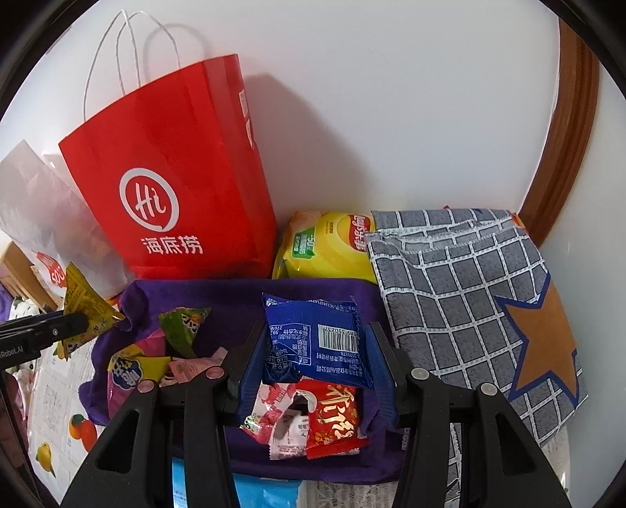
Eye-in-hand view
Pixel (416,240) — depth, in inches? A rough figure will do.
about 11 inches
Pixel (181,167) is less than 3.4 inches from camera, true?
no
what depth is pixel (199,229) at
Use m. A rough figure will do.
about 0.23 metres
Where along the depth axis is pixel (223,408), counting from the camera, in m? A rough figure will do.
about 0.06 metres
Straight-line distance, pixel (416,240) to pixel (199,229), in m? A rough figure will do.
about 0.25 metres
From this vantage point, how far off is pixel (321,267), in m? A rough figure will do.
about 0.28 metres
